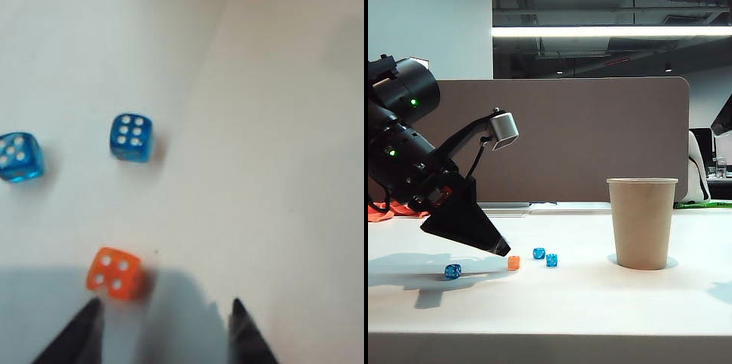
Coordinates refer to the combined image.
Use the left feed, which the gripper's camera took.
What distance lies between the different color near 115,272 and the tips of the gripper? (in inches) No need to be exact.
1
